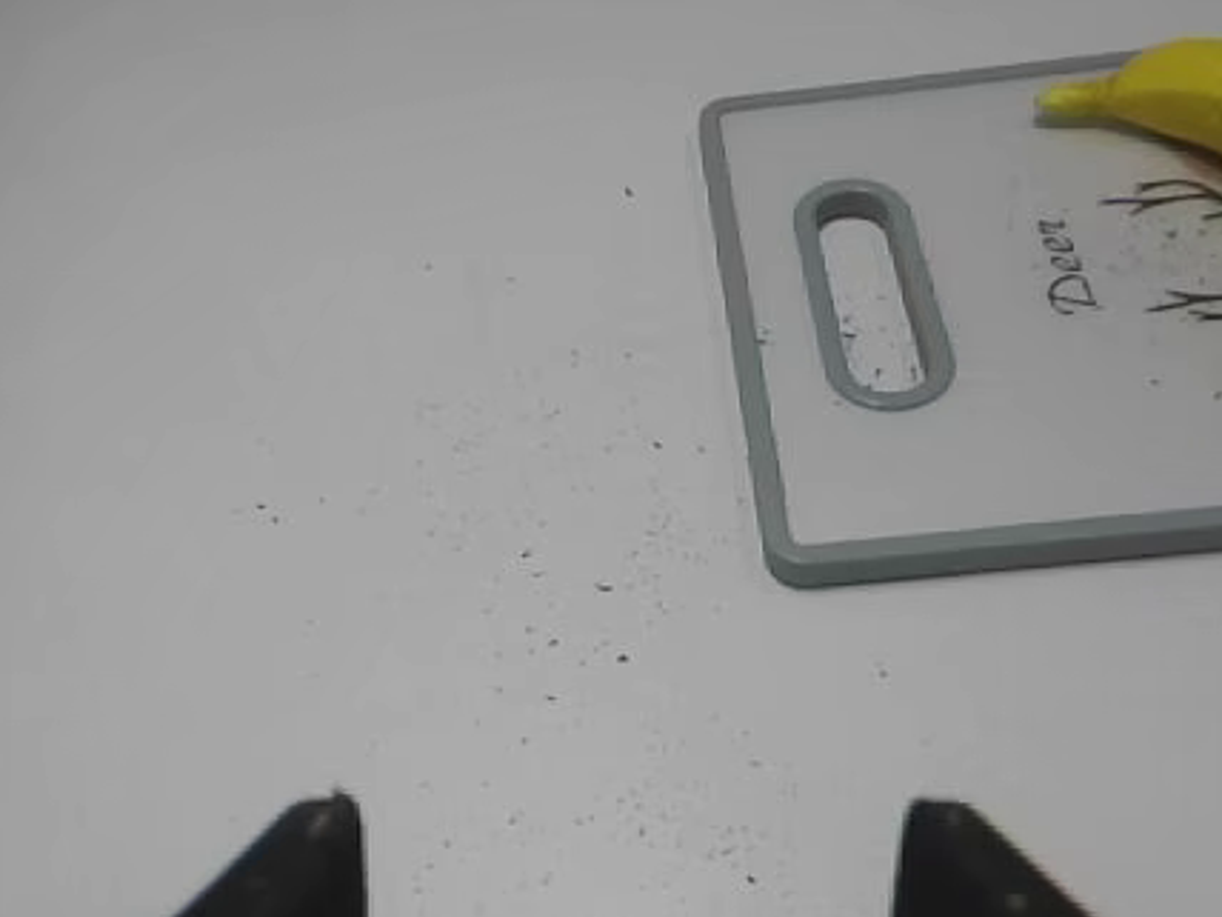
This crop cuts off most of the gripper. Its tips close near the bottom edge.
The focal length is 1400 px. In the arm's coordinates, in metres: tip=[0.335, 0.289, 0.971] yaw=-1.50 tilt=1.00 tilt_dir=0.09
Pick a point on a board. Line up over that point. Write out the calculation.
Board: at (1023, 541)
Going straight down, the gripper lands: below the image
Error right in the image ≈ 0.108 m
Error up in the image ≈ 0.189 m
Image right, in the arm's axes = (cos(yaw), sin(yaw)) = (cos(-1.50), sin(-1.50)) = (0.071, -0.997)
Image up, in the arm's axes = (-sin(yaw), cos(yaw)) = (0.997, 0.071)
Move = error right · image right + error up · image up = 0.108 · (0.071, -0.997) + 0.189 · (0.997, 0.071) = (0.196, -0.094) m
Target = tip + move = (0.335, 0.289) + (0.196, -0.094) = (0.531, 0.195) m
Distance to move = √(0.196² + (-0.094)²) = 0.217 m
Lined up to begin with (within 0.02 m)? 0.217 ≥ 0.02, so no
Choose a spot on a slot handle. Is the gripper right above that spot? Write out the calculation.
Slot handle: at (872, 289)
Going straight down, the gripper lands: below the image
Error right in the image ≈ 0.078 m
Error up in the image ≈ 0.300 m
Image right, in the arm's axes = (cos(yaw), sin(yaw)) = (cos(-1.50), sin(-1.50)) = (0.071, -0.997)
Image up, in the arm's axes = (-sin(yaw), cos(yaw)) = (0.997, 0.071)
Move = error right · image right + error up · image up = 0.078 · (0.071, -0.997) + 0.300 · (0.997, 0.071) = (0.305, -0.056) m
Target = tip + move = (0.335, 0.289) + (0.305, -0.056) = (0.640, 0.233) m
Distance to move = √(0.305² + (-0.056)²) = 0.310 m
Lined up (within 0.02 m)? 0.310 ≥ 0.02, so no
